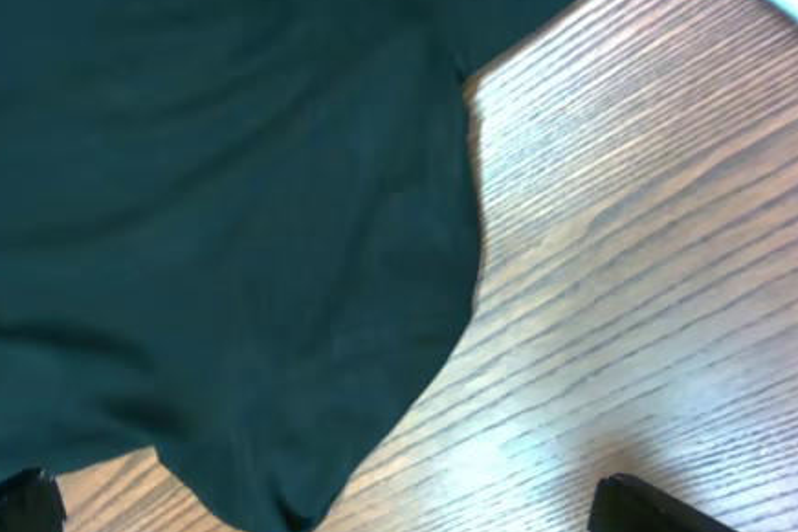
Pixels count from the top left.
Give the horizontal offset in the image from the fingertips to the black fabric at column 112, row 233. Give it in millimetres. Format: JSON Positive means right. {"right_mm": -126}
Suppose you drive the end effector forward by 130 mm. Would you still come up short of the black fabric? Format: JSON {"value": true}
